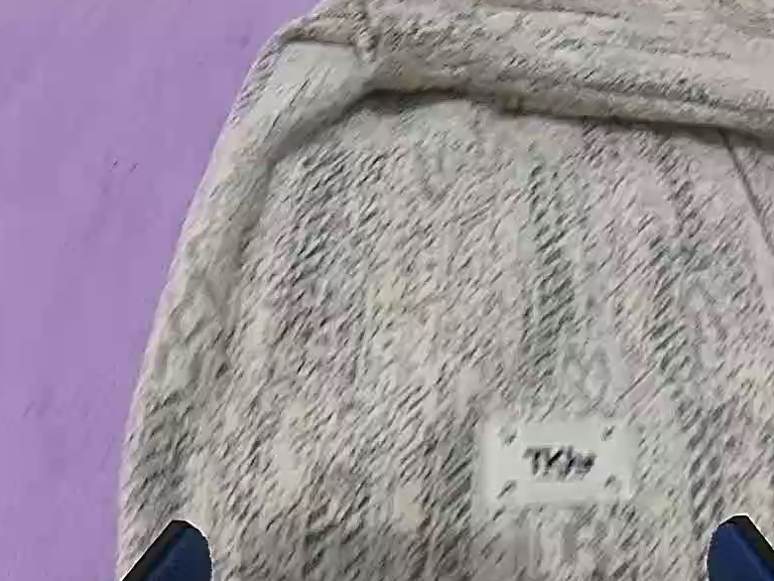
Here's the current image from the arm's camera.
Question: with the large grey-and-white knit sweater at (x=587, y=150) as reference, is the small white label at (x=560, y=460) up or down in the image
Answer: down

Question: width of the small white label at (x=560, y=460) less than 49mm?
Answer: yes

